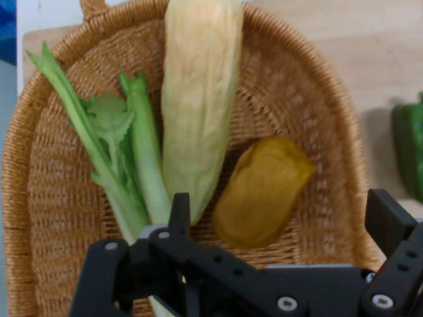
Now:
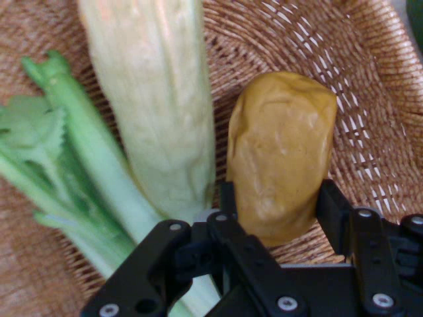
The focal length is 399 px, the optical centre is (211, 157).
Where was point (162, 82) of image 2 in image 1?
[197, 118]
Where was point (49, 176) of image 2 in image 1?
[110, 152]
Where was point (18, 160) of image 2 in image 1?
[94, 136]
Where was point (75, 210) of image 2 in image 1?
[118, 179]
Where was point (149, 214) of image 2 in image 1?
[164, 199]
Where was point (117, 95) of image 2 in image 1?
[168, 116]
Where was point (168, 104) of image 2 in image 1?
[197, 132]
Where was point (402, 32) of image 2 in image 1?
[358, 135]
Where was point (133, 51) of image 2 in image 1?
[186, 94]
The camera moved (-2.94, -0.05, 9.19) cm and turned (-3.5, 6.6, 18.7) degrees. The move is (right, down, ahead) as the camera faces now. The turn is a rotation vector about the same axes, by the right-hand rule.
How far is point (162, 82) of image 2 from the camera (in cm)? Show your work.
Match in image 1: (197, 118)
Lens distortion: small
Corrected for the turn = (197, 118) rotated by (3.5, -6.6, -18.7) degrees = (135, 107)
Parallax in x = 135 - 162 = -27 px
Pixels from centre = 135 - 211 = -76 px
Depth = (focal length * move right - pixels from centre * move ahead) / parallax = (399 * (-2.94) - (-76) * 9.19) / (-27) = (-1173.06 - (-698.44)) / (-27) = -474.62 / (-27) = 17.6 cm
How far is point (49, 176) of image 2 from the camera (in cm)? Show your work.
Match in image 1: (110, 152)
Lens distortion: small
Corrected for the turn = (110, 152) rotated by (3.5, -6.6, -18.7) degrees = (60, 169)
Parallax in x = 60 - 49 = 11 px
Pixels from centre = 60 - 211 = -151 px
Depth = (focal length * move right - pixels from centre * move ahead) / parallax = (399 * (-2.94) - (-151) * 9.19) / 11 = (-1173.06 - (-1387.69)) / 11 = 214.63 / 11 = 19.5 cm
